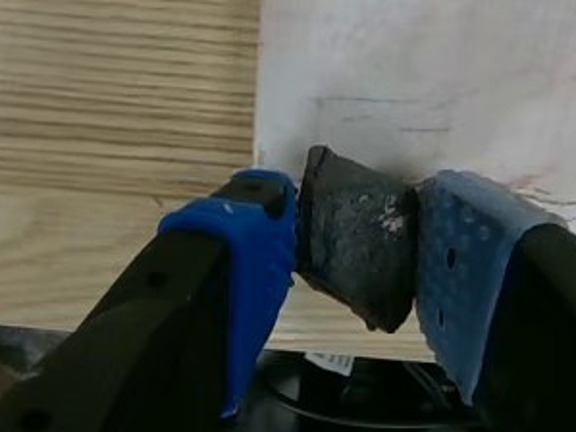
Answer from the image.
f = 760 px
What is the distance between the camera and the spot at pixel (220,161)?

13 centimeters

What's the z-distance of the spot at pixel (492,95) from the camera?

11 centimeters

What's the depth of the spot at pixel (47,226) in this frame?

14 centimeters

What depth does the camera see the spot at pixel (326,85) at?

11 centimeters

What's the camera depth reading for the spot at pixel (68,280)?

15 centimeters

How far does the spot at pixel (440,238) lie from the point of view of this shot?

13 centimeters

